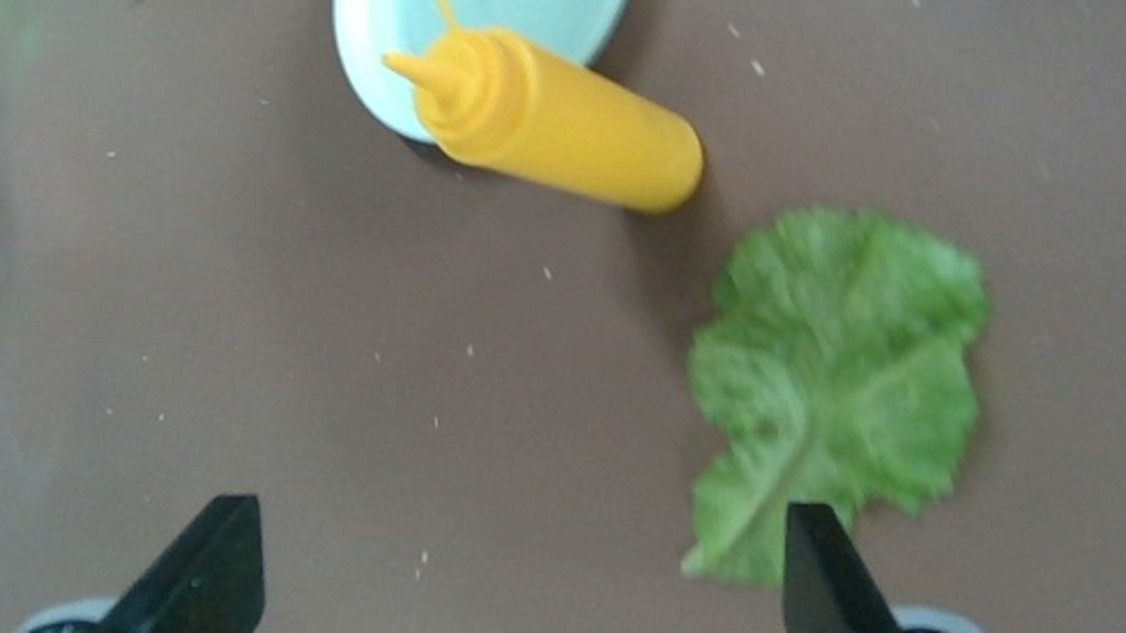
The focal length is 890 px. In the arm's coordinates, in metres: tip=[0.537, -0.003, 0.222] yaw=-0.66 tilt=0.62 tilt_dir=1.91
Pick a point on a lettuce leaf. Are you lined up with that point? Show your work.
Lettuce leaf: pixel (827, 371)
Going straight down, the gripper lands at: (849, 441)
Error right in the image ≈ -0.007 m
Error up in the image ≈ 0.027 m
Image right, in the arm's axes = (cos(yaw), sin(yaw)) = (cos(-0.66), sin(-0.66)) = (0.790, -0.613)
Image up, in the arm's axes = (-sin(yaw), cos(yaw)) = (0.613, 0.790)
Move = error right · image right + error up · image up = -0.007 · (0.790, -0.613) + 0.027 · (0.613, 0.790) = (0.011, 0.026) m
Target = tip + move = (0.537, -0.003) + (0.011, 0.026) = (0.548, 0.023) m
Length of the move = √(0.011² + 0.026²) = 0.028 m
Lined up (within 0.02 m)? 0.028 ≥ 0.02, so no
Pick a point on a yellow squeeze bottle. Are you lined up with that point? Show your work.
Yellow squeeze bottle: pixel (516, 111)
Going straight down, the gripper lands at: (849, 441)
Error right in the image ≈ -0.065 m
Error up in the image ≈ 0.112 m
Image right, in the arm's axes = (cos(yaw), sin(yaw)) = (cos(-0.66), sin(-0.66)) = (0.790, -0.613)
Image up, in the arm's axes = (-sin(yaw), cos(yaw)) = (0.613, 0.790)
Move = error right · image right + error up · image up = -0.065 · (0.790, -0.613) + 0.112 · (0.613, 0.790) = (0.017, 0.128) m
Target = tip + move = (0.537, -0.003) + (0.017, 0.128) = (0.554, 0.125) m
Length of the move = √(0.017² + 0.128²) = 0.129 m
Lined up (within 0.02 m)? 0.129 ≥ 0.02, so no
